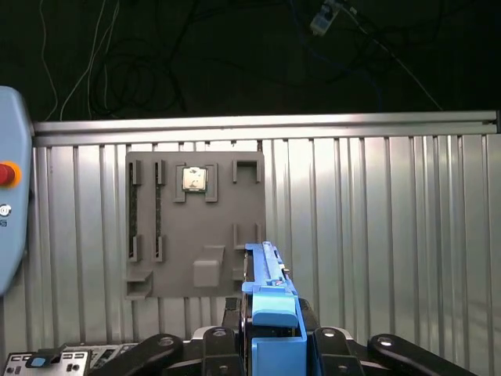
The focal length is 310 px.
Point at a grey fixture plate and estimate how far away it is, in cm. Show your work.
Pixel: (196, 227)
Endpoints: (195, 152), (195, 297)
Size in pixels = 297 - 152 = 145 px
Actual size ≈ 21.8 cm
Distance from the camera = focal length × actual size / size in pixels = 310 × 21.8 / 145 = 46.6 cm
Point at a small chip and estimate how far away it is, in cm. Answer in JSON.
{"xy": [193, 179], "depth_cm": 45.1}
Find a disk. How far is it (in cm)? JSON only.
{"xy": [270, 291], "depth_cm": 13.5}
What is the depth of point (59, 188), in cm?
46.4
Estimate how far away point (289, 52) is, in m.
1.310
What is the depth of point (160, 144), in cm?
46.9
